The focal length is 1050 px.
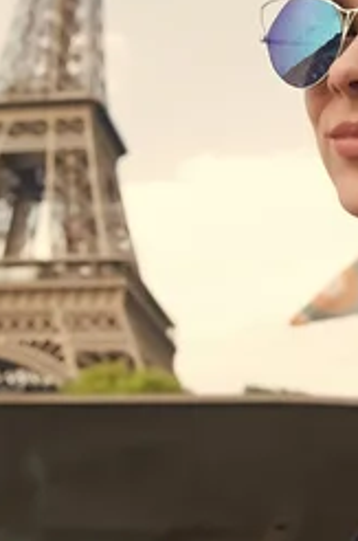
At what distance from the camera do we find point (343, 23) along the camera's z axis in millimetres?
1016

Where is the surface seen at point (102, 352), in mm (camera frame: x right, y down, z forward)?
(-1850, 1957, 25817)

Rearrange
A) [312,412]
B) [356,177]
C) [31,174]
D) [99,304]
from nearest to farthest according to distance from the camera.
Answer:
[356,177] → [312,412] → [99,304] → [31,174]

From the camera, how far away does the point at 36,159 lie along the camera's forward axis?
31280 mm

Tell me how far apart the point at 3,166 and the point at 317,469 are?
85.3 ft

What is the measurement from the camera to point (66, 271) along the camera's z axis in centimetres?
2786

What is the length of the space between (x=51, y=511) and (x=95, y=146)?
24683 mm

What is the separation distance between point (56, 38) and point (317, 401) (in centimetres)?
3074

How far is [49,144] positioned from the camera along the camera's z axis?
30506mm

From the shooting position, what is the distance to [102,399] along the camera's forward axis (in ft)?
18.7

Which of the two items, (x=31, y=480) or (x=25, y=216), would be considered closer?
(x=31, y=480)

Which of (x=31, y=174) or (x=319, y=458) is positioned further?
(x=31, y=174)

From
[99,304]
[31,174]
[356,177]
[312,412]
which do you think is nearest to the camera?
[356,177]

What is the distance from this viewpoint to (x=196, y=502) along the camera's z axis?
6.50 meters

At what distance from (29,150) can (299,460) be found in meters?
25.5

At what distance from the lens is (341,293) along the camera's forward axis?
11056 mm

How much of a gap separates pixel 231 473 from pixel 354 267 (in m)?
5.18

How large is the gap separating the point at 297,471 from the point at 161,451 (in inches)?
31.0

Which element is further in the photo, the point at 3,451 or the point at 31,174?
the point at 31,174

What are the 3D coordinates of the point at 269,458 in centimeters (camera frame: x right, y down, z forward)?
(51, 104, 603)

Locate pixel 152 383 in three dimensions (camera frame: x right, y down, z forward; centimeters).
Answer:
(-53, 225, 2154)

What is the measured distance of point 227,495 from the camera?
251 inches

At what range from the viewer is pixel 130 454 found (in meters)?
6.12
